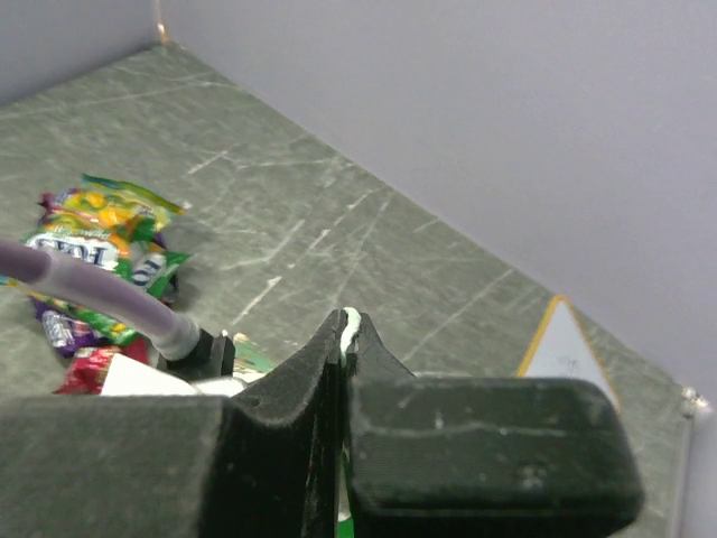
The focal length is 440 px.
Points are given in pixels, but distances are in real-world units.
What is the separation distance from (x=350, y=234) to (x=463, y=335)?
0.755ft

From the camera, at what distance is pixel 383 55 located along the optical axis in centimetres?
63.3

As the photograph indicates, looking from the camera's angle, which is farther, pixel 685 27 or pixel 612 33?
pixel 612 33

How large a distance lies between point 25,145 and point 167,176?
0.663 feet

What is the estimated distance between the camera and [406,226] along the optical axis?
0.731 m

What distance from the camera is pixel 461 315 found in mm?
660

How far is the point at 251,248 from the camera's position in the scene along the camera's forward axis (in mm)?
634

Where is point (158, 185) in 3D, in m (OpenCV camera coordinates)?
(-0.312, -0.120, 0.655)

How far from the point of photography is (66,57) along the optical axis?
28.98 inches

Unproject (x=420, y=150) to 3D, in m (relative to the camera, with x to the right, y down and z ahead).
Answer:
(0.086, -0.183, 0.703)

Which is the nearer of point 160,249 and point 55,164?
point 160,249

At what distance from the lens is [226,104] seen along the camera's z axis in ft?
2.583

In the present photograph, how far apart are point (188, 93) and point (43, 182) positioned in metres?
0.288

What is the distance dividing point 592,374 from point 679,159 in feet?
0.929

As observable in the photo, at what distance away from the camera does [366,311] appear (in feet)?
2.049

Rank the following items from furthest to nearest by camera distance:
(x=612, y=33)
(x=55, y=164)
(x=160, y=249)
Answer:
(x=55, y=164)
(x=160, y=249)
(x=612, y=33)

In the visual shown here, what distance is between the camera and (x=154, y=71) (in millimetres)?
789

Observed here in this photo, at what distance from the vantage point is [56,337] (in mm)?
480

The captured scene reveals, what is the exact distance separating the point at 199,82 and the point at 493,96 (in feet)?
1.754

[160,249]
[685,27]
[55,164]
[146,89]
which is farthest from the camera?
[146,89]

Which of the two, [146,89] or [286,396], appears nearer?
[286,396]

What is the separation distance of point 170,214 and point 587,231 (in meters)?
0.565

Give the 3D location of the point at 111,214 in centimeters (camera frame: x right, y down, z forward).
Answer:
(-29.9, -6.0, 51.2)
